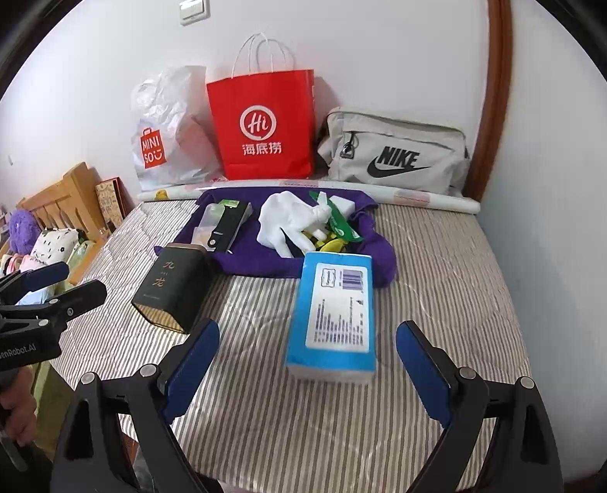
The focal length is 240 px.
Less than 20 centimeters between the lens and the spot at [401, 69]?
nope

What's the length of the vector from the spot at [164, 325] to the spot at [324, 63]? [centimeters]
64 centimeters

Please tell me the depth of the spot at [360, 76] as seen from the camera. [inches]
19 inches

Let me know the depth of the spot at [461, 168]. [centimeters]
48 centimeters

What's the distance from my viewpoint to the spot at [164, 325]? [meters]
0.29 meters

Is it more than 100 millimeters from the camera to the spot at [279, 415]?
yep

